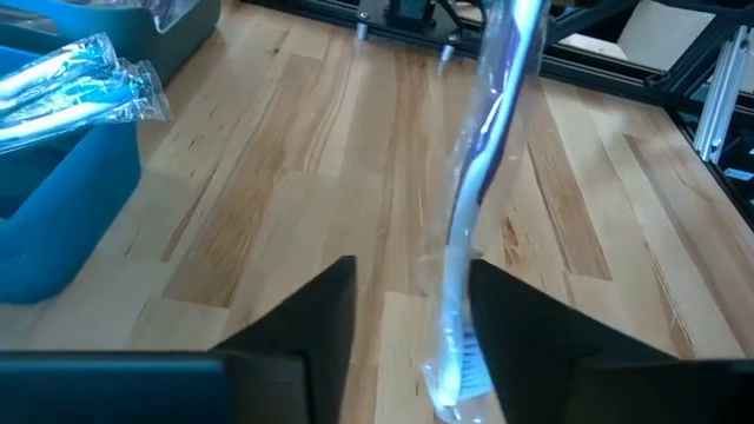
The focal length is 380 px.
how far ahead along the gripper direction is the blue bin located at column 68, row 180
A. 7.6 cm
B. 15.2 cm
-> A
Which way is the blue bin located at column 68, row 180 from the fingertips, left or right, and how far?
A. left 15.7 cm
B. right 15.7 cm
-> A
